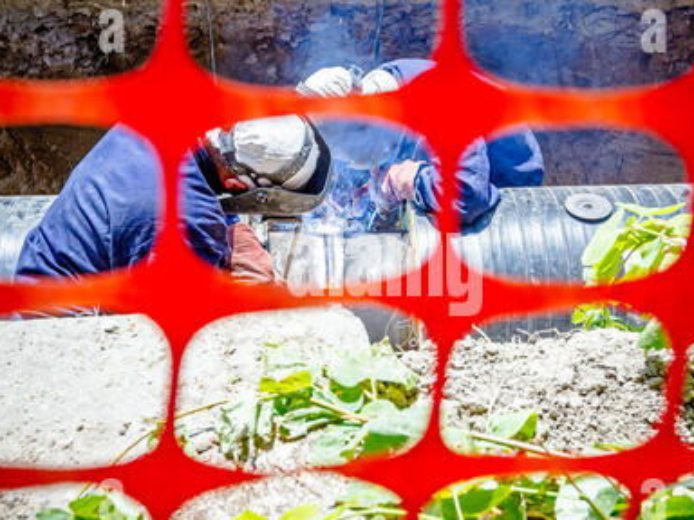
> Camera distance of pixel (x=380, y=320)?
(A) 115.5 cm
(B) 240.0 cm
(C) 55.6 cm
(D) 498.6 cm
B
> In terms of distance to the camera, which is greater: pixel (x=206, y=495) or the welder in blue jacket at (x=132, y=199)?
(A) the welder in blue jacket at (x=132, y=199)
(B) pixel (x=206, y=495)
A
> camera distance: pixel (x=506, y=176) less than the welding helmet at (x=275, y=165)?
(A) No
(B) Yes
A
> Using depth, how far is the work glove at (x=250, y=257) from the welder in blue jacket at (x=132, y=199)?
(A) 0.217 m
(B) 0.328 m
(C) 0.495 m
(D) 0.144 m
B
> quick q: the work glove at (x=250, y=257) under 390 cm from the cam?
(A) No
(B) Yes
B
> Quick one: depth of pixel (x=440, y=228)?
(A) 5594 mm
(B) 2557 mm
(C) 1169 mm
B
